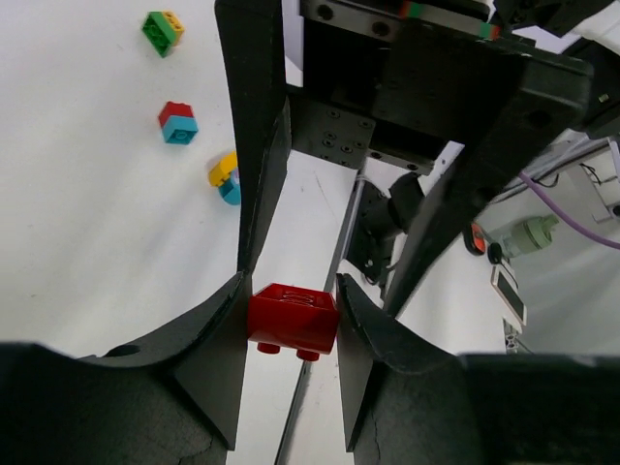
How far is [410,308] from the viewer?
2.206 ft

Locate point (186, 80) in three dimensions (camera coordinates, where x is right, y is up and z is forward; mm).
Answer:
(-171, 216, 528)

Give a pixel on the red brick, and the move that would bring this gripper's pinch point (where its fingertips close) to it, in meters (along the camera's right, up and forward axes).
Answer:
(293, 318), offset (0.000, -0.011, -0.017)

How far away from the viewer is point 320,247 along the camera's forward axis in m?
0.57

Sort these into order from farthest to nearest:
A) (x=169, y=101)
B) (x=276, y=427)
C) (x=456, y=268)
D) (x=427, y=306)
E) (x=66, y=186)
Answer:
(x=456, y=268) > (x=427, y=306) > (x=169, y=101) > (x=276, y=427) > (x=66, y=186)

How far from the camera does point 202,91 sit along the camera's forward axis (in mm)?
542

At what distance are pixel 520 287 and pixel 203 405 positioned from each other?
131.4 centimetres

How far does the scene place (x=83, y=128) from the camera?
0.40 m

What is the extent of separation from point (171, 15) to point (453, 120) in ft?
1.68

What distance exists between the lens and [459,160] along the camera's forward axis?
0.14 meters

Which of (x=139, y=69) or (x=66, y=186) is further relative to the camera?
(x=139, y=69)

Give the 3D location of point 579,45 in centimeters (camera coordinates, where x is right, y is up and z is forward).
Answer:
(26.1, 18.3, 36.1)

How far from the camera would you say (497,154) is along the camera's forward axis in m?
0.13

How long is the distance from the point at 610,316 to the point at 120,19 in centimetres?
148.6

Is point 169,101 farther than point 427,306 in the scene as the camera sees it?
No

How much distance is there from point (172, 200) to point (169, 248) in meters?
0.06

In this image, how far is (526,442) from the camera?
0.03m

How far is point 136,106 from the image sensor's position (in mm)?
457
